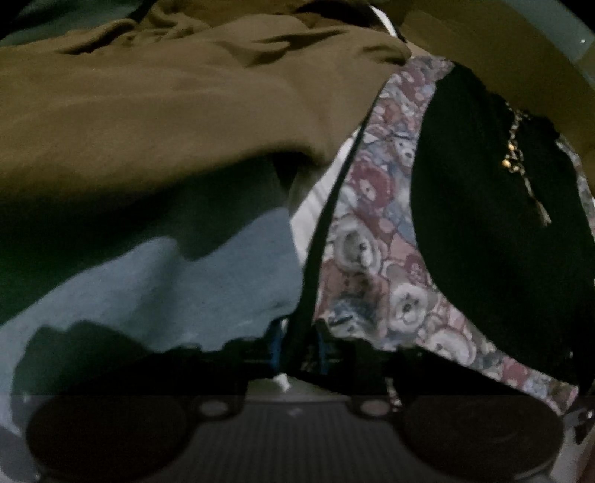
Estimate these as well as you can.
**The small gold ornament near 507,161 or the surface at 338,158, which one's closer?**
surface at 338,158

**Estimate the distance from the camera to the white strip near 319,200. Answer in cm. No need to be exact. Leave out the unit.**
17

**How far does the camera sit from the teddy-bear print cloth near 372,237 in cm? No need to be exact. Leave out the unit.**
16

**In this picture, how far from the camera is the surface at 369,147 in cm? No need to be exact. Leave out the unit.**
19

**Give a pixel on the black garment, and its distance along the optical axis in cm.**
483,222, 19 centimetres

